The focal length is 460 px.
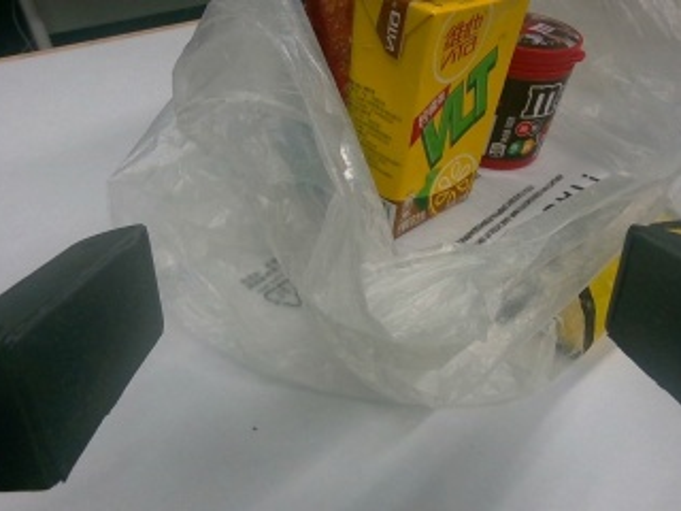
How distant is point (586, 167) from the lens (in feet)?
0.96

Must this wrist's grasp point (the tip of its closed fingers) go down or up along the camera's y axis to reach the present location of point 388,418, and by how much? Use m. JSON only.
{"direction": "down", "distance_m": 0.063}

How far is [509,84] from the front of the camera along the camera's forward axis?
24.5 cm

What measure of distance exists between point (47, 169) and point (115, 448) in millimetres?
181

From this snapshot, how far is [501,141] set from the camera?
0.27 metres

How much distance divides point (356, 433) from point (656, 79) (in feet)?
0.98

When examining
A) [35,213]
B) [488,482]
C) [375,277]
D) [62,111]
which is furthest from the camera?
[62,111]

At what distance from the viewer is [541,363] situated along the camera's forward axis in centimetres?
17.4

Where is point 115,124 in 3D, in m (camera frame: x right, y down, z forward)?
(-0.146, -0.085, 0.304)

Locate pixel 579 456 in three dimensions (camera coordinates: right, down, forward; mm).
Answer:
(84, 71, 159)

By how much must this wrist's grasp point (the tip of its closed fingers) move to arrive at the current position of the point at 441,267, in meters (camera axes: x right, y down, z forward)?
(0.016, 0.007, 0.002)

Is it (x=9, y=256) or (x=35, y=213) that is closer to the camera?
(x=9, y=256)

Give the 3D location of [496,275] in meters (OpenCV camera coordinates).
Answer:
(0.041, 0.005, 0.121)

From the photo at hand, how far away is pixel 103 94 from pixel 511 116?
278mm

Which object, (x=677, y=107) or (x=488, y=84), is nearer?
(x=488, y=84)

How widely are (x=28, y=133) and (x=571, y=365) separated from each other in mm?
329

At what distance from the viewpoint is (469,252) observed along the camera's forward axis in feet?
0.38

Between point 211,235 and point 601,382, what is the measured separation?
0.17m

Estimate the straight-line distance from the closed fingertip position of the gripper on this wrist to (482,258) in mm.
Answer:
29

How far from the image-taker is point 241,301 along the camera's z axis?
7.71 inches

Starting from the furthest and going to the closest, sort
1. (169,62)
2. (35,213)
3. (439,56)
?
(169,62)
(35,213)
(439,56)

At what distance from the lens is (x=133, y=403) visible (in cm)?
16.5

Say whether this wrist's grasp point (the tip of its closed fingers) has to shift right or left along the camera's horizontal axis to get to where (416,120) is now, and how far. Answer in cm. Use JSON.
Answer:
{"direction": "right", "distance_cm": 2.3}

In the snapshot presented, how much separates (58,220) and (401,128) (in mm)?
175

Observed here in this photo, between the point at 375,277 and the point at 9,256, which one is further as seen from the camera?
the point at 9,256

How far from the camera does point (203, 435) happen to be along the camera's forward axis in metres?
0.16

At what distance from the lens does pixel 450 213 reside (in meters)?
0.25
